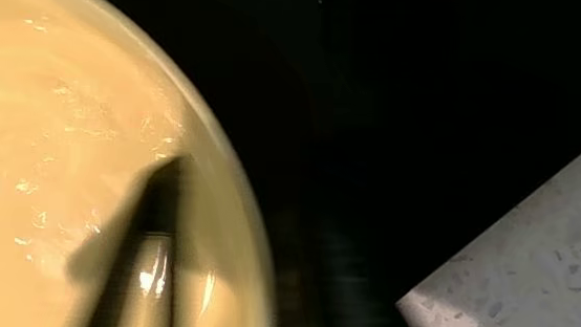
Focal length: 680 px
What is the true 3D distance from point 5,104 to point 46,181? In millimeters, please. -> 20mm
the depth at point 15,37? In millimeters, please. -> 146mm
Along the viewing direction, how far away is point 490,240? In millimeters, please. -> 158mm
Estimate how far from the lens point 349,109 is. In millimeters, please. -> 156mm
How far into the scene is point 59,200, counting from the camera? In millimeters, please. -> 155mm
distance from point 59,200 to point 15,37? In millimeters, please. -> 39mm
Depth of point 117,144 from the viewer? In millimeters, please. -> 150mm
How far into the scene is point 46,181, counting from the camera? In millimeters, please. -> 154mm
